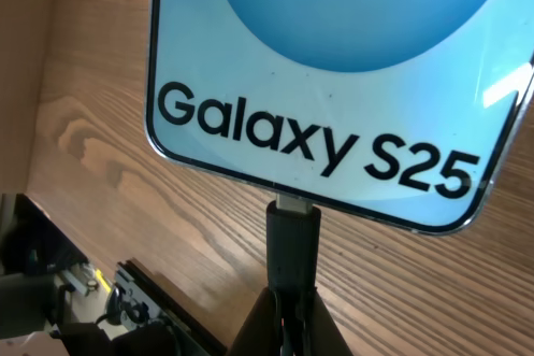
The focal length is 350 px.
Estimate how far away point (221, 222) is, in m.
0.403
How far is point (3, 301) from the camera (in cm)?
232.0
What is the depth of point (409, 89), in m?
0.062
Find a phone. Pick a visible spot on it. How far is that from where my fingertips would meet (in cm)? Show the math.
Where the fingertips would meet: pixel (290, 302), depth ≈ 9.5 cm
Phone: pixel (341, 90), depth ≈ 6.5 cm
Forward = object depth − fingertip depth = 6.5 − 9.5 = -3.0 cm
Right of the fingertips ≈ 0.9 cm
Down from the fingertips ≈ -5.0 cm
Straight-line distance = √(forward² + right² + down²) = √((-3.0)² + 0.9² + (-5.0)²) = 5.9 cm
